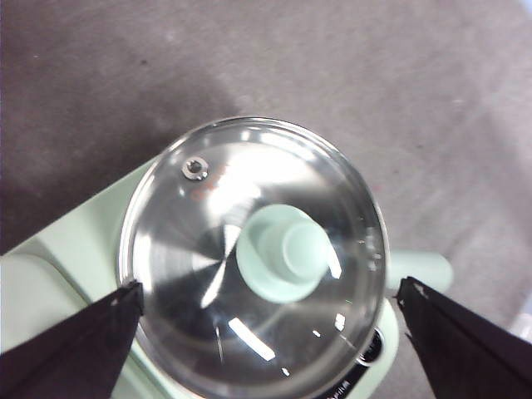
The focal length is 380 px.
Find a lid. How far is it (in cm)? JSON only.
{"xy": [253, 258], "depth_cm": 18.3}
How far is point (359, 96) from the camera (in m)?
0.440
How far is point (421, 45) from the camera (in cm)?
49.6
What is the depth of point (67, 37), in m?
0.326
